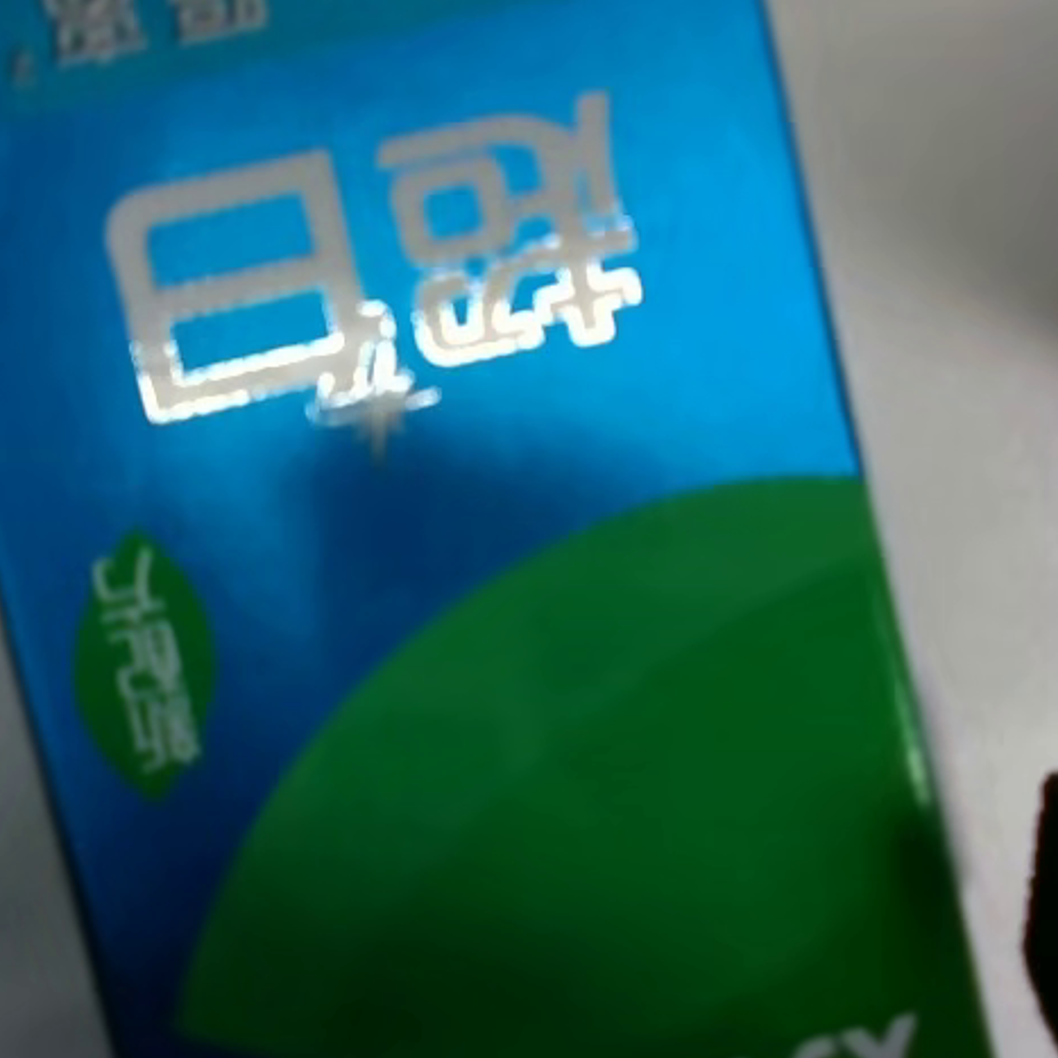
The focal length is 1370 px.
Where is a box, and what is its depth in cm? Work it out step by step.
Location: (374, 316)
Edges: (6, 608), (850, 426)
Size in the image = √((850 − 6)² + (608 − 426)²) = 863 px
True size ≈ 5.3 cm
Distance from the camera = focal length × true size ÷ size in the image = 1370 × 5.3 ÷ 863 = 8.4 cm
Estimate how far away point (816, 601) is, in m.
0.087
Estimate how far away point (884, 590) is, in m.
0.087
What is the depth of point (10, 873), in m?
0.122
